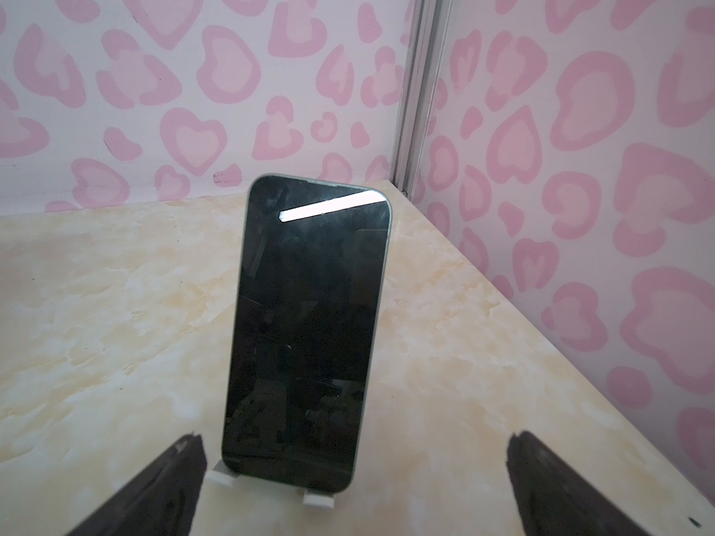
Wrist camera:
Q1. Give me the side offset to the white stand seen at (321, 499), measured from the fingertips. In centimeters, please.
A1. left: 1.5 cm

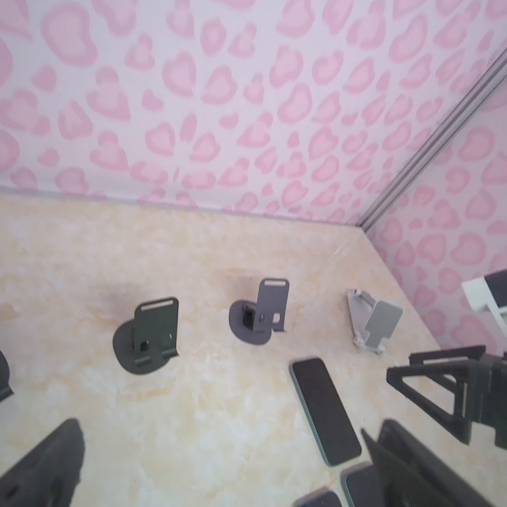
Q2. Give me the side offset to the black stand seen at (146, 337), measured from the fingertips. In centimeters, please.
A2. left: 9.9 cm

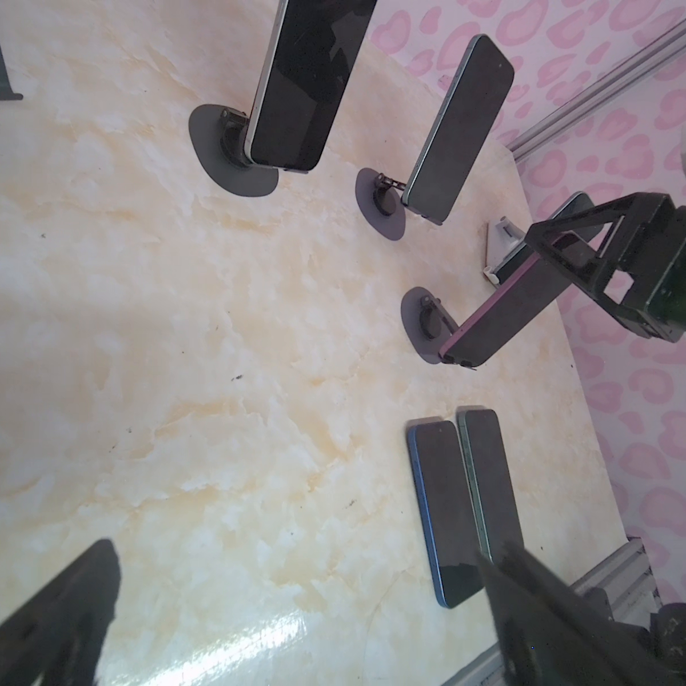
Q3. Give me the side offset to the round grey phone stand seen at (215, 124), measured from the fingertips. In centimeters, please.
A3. left: 6.9 cm

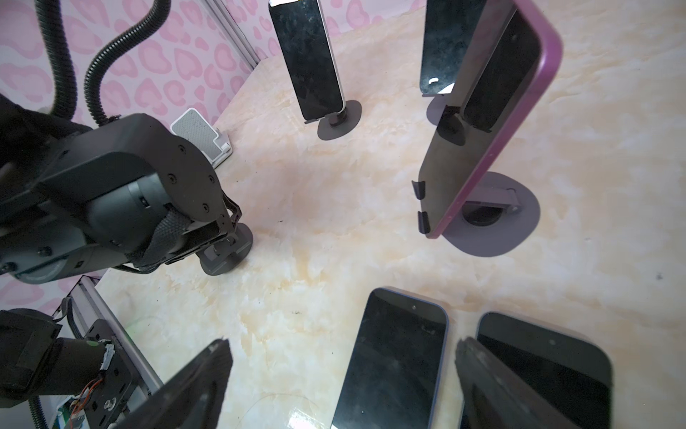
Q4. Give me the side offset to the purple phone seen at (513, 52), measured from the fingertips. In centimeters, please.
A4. right: 7.8 cm

